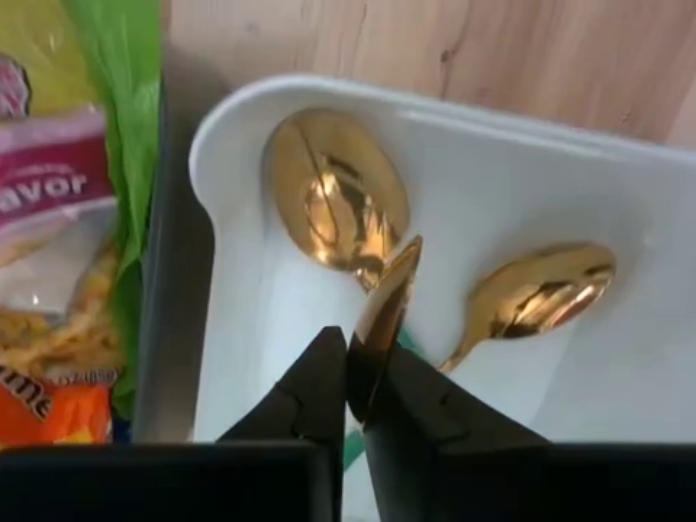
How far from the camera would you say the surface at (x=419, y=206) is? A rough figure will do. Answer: 0.17 meters
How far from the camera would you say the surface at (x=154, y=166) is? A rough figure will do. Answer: 0.09 meters
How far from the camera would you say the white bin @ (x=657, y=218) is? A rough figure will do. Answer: 0.17 meters
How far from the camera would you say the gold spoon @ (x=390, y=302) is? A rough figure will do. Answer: 0.09 meters
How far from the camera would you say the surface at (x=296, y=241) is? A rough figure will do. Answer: 0.16 meters
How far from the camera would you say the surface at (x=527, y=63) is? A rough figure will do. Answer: 0.16 meters
